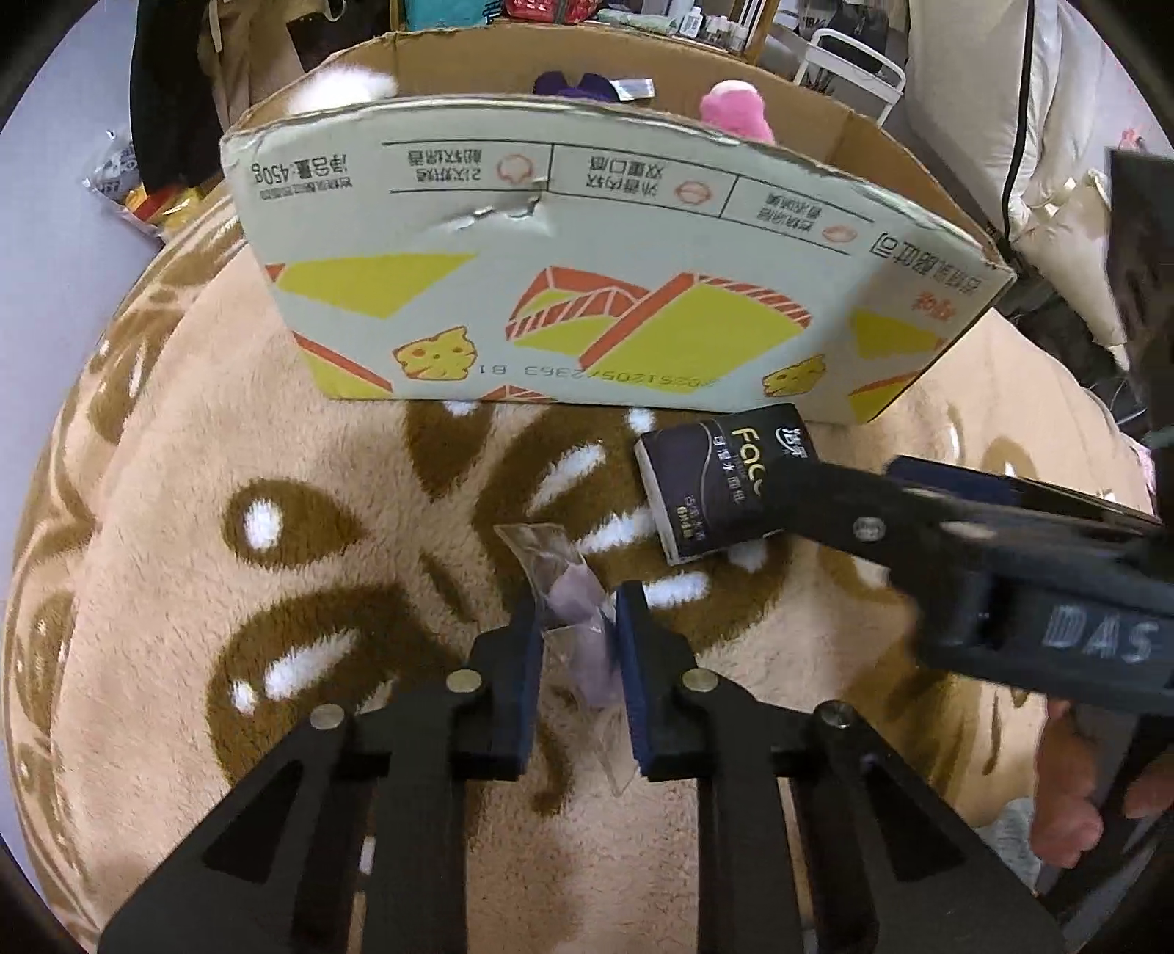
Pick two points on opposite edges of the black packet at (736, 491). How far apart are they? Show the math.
Physical span: about 4.5 cm
Edges: (713, 418), (752, 540)
Span in pixels = sqrt((752 - 713)^2 + (540 - 418)^2) = 128 px
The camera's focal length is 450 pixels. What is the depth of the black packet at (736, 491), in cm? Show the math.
Distance = focal length * physical span / span in pixels = 450 * 4.5 / 128 = 15.8 cm
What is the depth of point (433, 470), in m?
0.154
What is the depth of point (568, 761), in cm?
13.1
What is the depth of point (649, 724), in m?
0.071
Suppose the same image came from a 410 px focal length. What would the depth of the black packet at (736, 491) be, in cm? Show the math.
Distance = focal length * physical span / span in pixels = 410 * 4.5 / 128 = 14.4 cm
